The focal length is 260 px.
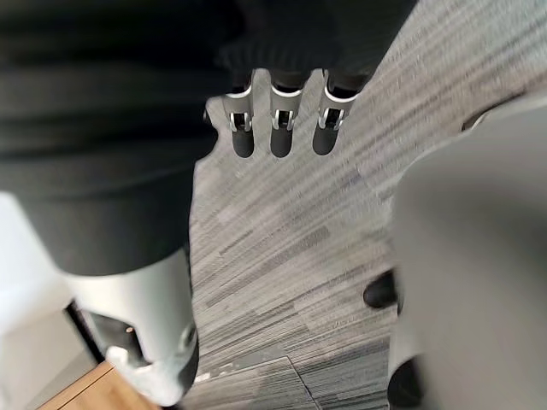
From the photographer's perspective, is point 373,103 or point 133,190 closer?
point 133,190

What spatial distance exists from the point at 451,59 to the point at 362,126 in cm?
18.2

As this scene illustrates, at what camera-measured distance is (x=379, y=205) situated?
577 millimetres

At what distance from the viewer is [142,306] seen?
0.070 m

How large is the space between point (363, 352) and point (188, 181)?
772mm

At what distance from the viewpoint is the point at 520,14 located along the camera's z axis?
40.8 cm

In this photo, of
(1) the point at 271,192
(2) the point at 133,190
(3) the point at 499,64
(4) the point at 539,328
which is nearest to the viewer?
(2) the point at 133,190

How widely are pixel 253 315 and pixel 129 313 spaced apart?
846mm

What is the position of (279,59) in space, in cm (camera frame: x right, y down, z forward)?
(0.3, -3.9, 6.5)

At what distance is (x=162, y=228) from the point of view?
65 millimetres

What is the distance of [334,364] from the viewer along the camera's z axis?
740 millimetres

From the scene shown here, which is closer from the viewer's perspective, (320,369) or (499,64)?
(499,64)

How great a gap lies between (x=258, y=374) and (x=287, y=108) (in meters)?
0.993

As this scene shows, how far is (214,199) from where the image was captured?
0.818 meters

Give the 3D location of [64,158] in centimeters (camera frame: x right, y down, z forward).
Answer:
(-3.8, -1.1, 4.8)

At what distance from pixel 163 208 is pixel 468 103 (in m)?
0.599

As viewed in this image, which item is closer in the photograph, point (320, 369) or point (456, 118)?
point (456, 118)

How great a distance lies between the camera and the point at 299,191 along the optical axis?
657 millimetres

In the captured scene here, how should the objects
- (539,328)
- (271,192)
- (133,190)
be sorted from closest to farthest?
(133,190)
(539,328)
(271,192)

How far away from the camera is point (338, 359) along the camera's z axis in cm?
72.9

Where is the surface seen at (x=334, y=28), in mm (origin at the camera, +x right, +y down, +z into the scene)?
(16, -44, 60)

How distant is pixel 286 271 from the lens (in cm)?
74.3

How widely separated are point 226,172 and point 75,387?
964 mm
